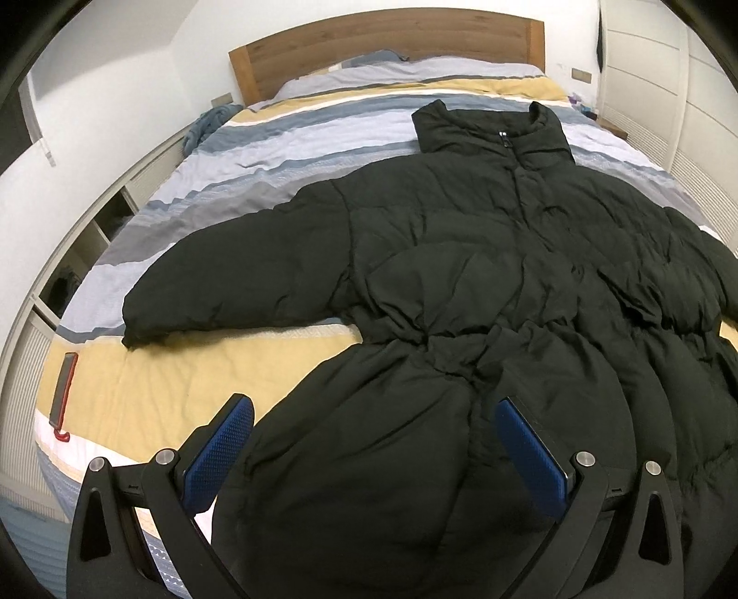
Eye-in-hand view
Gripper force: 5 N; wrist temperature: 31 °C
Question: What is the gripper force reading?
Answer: 5 N

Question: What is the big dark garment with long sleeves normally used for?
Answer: It is worn to keep a person warm in cold weather.

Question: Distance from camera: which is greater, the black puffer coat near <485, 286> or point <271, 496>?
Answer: the black puffer coat near <485, 286>

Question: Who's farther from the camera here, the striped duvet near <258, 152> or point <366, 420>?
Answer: the striped duvet near <258, 152>

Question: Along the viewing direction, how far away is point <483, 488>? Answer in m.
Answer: roughly 0.118 meters

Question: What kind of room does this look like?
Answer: It looks like a bedroom.

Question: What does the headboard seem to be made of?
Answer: Brown wood

